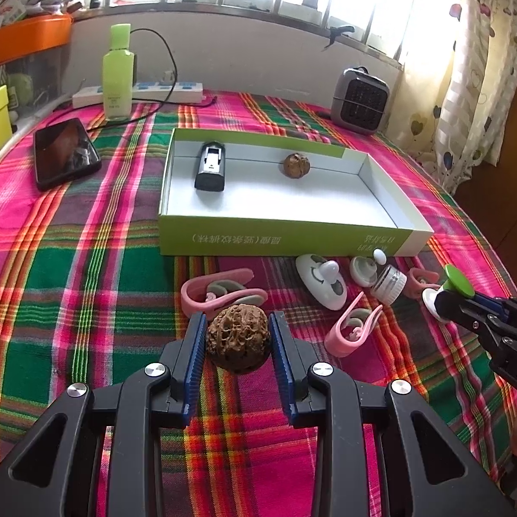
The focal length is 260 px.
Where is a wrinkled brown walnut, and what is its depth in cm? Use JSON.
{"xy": [238, 338], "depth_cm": 10.2}
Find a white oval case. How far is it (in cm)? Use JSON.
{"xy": [323, 280], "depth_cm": 15.9}
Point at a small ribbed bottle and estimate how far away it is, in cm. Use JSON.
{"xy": [389, 283], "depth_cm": 16.7}
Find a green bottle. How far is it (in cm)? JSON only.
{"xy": [118, 76], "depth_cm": 28.6}
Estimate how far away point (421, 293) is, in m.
0.183
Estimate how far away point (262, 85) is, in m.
0.592
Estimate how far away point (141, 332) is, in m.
0.140
